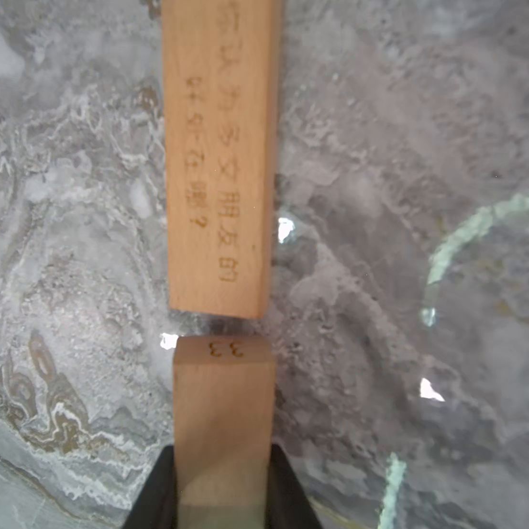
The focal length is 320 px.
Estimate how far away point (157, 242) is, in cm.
9.8
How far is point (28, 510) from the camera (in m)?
0.147
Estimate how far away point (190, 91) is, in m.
0.071
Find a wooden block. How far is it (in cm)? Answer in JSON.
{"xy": [222, 367], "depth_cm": 7.5}
